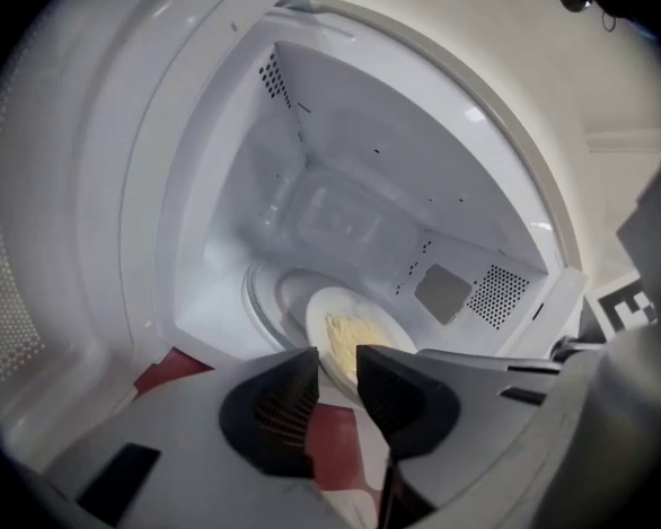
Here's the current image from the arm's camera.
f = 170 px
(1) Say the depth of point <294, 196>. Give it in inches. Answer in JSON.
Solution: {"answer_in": 12}
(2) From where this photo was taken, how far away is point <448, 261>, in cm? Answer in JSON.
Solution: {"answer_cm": 24}
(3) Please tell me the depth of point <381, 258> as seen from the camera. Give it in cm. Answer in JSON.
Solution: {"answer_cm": 35}
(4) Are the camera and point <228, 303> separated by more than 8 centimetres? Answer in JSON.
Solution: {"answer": true}
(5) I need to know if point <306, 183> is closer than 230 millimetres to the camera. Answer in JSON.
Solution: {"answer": false}
